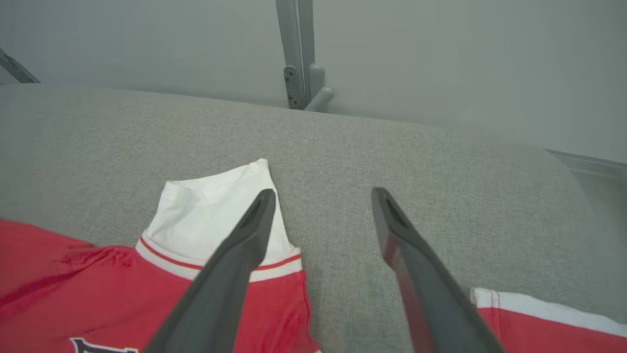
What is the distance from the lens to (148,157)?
0.28 m

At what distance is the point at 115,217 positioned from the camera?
240mm

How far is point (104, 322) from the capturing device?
0.20 meters

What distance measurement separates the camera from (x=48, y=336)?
186 mm

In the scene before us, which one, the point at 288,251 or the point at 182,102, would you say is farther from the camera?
the point at 182,102

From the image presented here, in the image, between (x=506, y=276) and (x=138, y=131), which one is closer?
(x=506, y=276)

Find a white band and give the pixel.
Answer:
[542, 309]

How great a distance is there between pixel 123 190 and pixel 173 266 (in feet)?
0.35

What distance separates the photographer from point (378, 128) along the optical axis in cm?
33.5

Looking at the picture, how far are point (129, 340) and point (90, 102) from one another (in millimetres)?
325

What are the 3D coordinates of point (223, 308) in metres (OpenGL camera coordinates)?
(-0.023, -0.034, -0.061)

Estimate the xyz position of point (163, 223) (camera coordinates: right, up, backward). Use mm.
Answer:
(-147, -48, -238)

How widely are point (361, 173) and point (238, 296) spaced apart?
9.16 inches

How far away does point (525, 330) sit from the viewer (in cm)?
17.5

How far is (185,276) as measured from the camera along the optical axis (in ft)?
0.71

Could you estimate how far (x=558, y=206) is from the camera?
268mm

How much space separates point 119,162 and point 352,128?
28.9cm

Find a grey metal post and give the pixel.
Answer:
[298,54]

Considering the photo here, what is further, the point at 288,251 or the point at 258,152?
the point at 258,152
